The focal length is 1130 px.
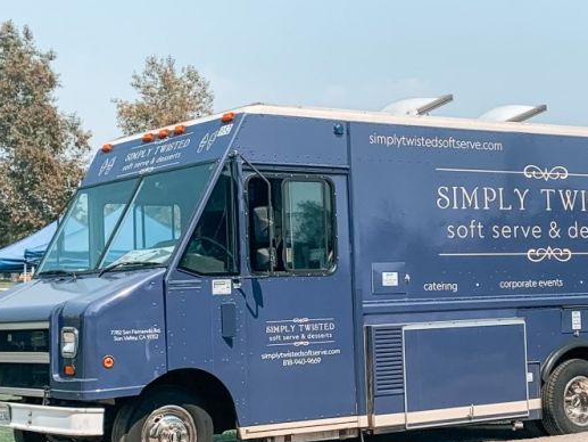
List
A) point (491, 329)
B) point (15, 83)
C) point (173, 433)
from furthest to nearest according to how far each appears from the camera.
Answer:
point (15, 83)
point (491, 329)
point (173, 433)

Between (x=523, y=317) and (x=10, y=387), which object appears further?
(x=523, y=317)

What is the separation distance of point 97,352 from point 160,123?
3049 cm

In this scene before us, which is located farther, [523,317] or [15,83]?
[15,83]

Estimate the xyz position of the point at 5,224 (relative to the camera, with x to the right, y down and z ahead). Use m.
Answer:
(-11.06, 0.15, 43.53)

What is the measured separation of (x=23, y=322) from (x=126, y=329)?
1.00 m

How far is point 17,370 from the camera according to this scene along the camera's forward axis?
9298mm

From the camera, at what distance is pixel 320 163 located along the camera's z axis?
996 cm

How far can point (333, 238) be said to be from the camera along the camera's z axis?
9969 millimetres

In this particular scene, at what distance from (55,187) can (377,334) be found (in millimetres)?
34115

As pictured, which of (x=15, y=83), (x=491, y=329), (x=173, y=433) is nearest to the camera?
(x=173, y=433)

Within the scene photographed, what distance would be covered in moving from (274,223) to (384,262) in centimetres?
126

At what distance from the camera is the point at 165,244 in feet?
30.6

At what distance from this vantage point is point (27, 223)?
4287 centimetres

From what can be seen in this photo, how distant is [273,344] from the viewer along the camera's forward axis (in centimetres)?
949

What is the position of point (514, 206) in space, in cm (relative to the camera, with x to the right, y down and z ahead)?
(221, -14, 1118)

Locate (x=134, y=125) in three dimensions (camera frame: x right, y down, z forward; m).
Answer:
(-5.51, -3.29, 39.24)

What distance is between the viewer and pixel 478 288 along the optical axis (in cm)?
1082

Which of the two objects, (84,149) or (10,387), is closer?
(10,387)

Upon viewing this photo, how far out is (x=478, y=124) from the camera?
1102 centimetres

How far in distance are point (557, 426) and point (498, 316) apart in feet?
4.54

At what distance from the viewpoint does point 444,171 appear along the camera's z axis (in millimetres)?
10728

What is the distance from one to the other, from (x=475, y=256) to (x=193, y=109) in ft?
101
